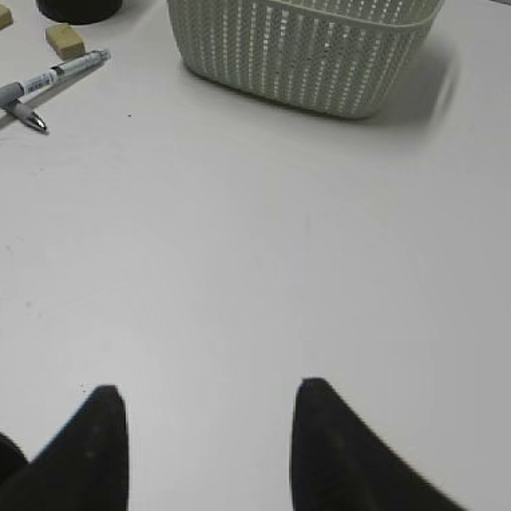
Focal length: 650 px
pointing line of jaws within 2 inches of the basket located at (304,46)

no

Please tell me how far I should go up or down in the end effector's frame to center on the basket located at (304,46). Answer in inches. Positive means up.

1.5

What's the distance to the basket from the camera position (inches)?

18.6

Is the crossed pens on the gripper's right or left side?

left

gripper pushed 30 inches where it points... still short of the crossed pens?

no

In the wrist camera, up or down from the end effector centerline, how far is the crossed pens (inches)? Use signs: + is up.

0.2

